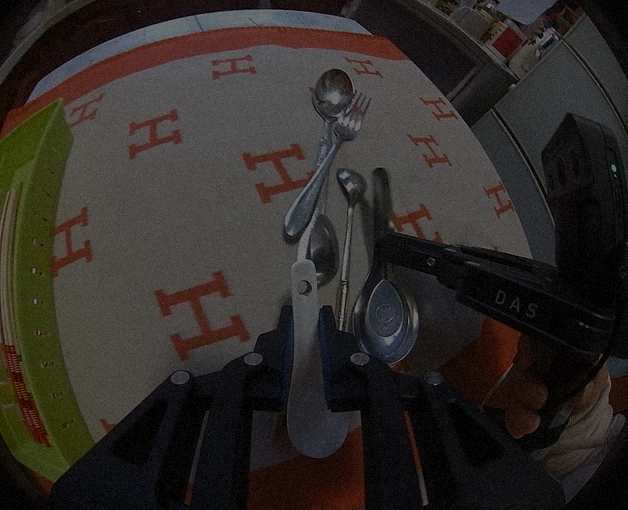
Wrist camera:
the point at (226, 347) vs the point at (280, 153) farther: The point at (280, 153).
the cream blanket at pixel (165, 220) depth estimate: 5in.
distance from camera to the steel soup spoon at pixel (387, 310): 6in.
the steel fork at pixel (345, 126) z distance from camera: 8in.
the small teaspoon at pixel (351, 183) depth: 7in.
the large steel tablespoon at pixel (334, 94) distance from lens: 8in.
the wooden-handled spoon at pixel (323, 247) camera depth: 6in.
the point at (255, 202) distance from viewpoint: 6in.
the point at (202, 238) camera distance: 6in.
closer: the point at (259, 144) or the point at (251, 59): The point at (259, 144).
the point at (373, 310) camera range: 6in.
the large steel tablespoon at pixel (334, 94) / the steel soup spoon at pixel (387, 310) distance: 7in.
